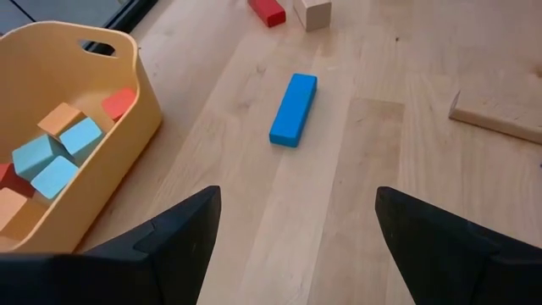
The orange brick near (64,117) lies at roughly 9.7 inches from the camera.
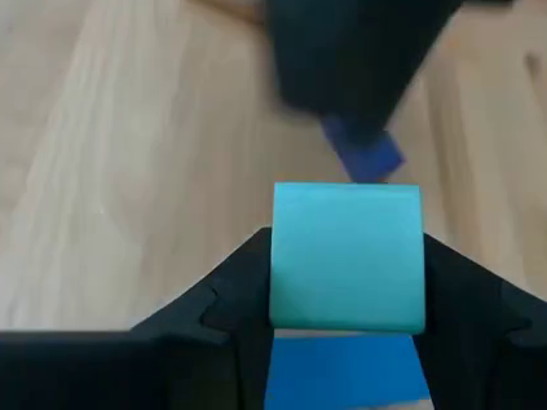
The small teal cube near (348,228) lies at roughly 3.4 inches from the camera.
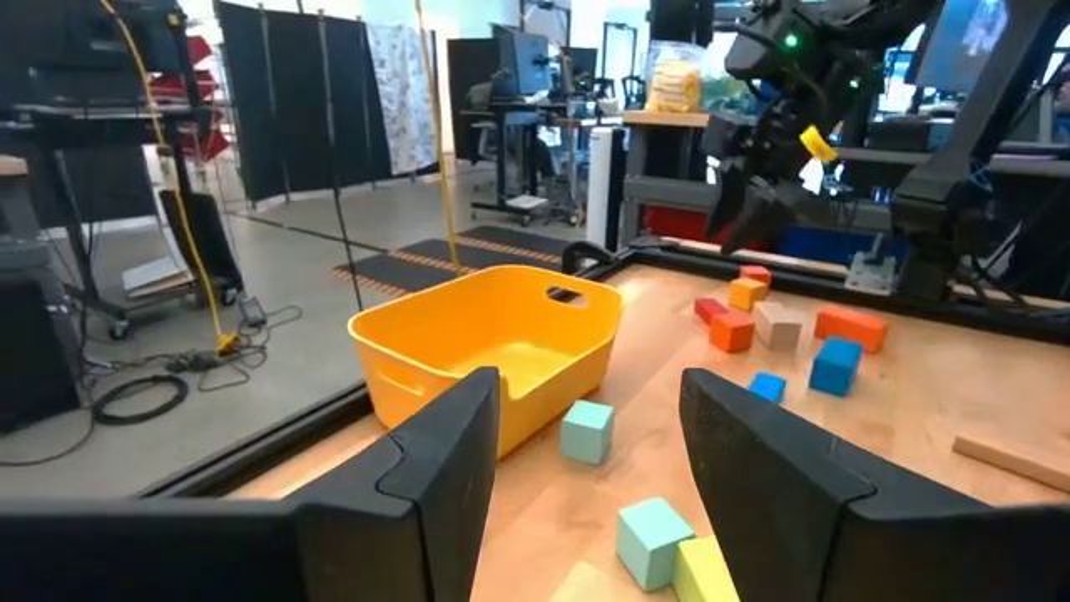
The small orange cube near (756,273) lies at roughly 27.2 inches from the camera.
